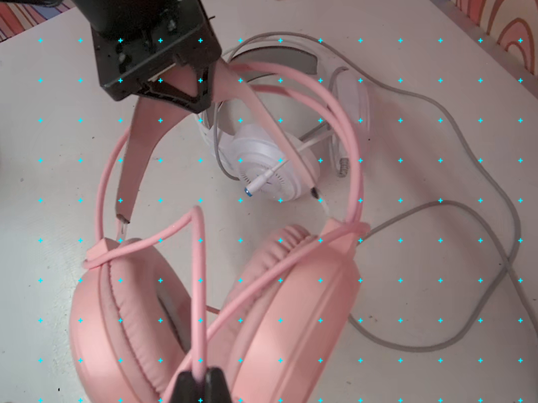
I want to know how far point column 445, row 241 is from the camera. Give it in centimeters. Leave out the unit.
40.4

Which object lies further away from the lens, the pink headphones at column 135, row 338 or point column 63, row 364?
point column 63, row 364

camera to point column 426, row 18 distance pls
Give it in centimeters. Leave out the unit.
52.1

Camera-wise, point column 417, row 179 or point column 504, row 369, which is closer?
point column 504, row 369

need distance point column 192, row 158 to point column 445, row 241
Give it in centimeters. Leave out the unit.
29.9

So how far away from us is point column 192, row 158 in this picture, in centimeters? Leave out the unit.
43.6

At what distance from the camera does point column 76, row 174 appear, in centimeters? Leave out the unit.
42.4

